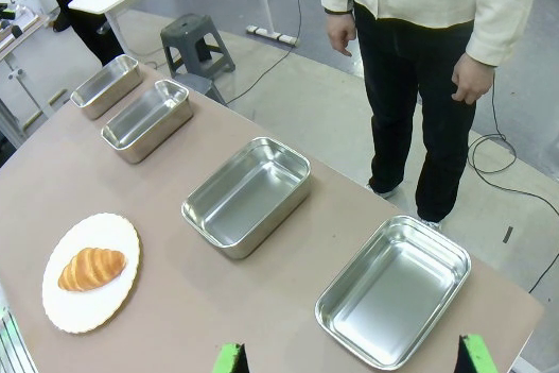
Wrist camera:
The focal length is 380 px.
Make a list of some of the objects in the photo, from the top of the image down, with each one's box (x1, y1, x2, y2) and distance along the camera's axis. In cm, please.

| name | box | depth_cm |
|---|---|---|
| gray plastic stool | [161, 14, 235, 79] | 181.8 |
| rectangular metal tray | [71, 55, 143, 120] | 73.8 |
| gray plastic stool | [175, 73, 226, 106] | 148.7 |
| rectangular metal tray | [102, 80, 193, 164] | 72.4 |
| rectangular metal tray | [181, 138, 311, 259] | 60.3 |
| white plate | [42, 214, 140, 334] | 52.1 |
| rectangular metal tray | [315, 216, 471, 371] | 49.8 |
| croissant | [58, 248, 126, 291] | 51.9 |

